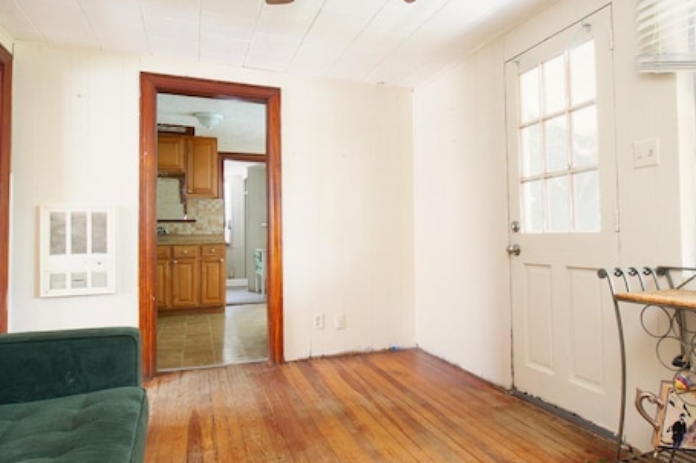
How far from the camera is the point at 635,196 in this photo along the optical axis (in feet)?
6.15

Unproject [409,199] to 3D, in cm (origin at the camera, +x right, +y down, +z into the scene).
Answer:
(55, -28, 381)

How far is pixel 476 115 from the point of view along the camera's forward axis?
295cm

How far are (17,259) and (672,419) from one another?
3.64 m

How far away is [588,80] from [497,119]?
0.66 meters

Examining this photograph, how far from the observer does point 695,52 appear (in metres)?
1.62

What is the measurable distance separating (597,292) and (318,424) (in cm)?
156

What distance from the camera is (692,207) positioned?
169 centimetres

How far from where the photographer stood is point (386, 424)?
2.28 meters

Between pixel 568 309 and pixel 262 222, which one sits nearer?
pixel 568 309

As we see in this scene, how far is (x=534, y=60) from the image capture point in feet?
7.99

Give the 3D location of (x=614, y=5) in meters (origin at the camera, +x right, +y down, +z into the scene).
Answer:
(1.24, -1.06, 1.96)

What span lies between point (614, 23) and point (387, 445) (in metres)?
2.24

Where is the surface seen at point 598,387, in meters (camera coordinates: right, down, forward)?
(1.23, 0.76, 2.06)

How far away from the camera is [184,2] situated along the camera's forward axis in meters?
2.43

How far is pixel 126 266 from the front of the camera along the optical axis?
3104 millimetres

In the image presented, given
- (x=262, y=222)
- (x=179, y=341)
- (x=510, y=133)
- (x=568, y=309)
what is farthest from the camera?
(x=262, y=222)

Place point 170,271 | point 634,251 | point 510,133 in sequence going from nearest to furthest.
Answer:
1. point 634,251
2. point 510,133
3. point 170,271

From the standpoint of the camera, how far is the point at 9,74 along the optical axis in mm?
2890

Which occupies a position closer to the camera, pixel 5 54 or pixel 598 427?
pixel 598 427

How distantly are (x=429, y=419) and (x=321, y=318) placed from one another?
1.41 meters

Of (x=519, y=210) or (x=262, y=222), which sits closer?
(x=519, y=210)

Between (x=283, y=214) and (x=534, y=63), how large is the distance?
80.7 inches
